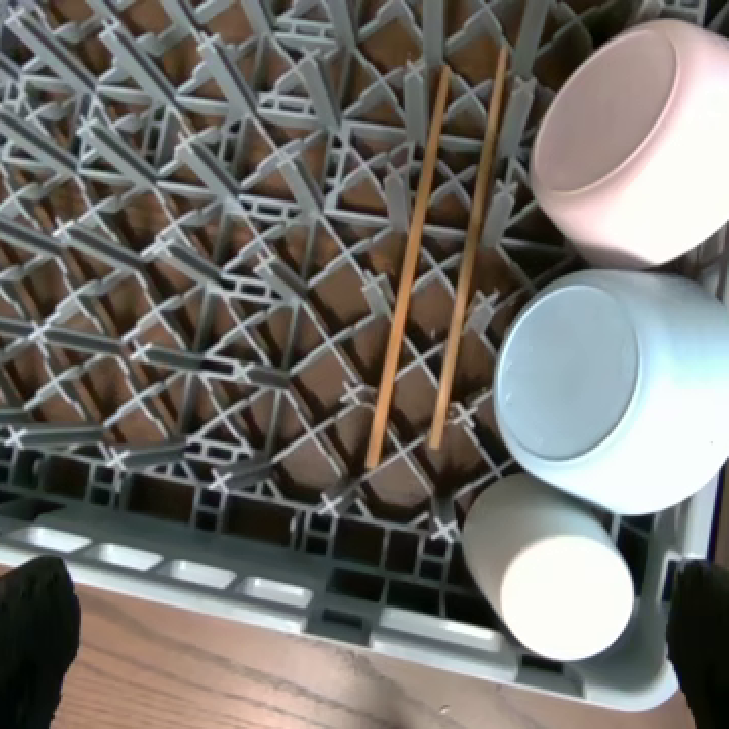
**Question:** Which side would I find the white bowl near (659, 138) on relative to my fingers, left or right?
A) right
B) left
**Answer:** A)

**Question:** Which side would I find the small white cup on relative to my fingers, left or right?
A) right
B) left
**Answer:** A)

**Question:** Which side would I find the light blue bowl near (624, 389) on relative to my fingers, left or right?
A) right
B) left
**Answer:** A)

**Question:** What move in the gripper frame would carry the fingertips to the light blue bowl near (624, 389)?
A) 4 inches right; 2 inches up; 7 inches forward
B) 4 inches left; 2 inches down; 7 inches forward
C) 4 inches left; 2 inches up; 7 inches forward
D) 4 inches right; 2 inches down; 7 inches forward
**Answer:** D)

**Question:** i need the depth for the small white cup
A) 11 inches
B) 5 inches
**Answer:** A)

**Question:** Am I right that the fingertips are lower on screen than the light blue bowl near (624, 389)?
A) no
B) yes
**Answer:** B)

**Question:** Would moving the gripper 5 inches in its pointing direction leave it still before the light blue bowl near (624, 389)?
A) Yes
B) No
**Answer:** A)

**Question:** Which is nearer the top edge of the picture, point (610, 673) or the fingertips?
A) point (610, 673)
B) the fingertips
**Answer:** B)

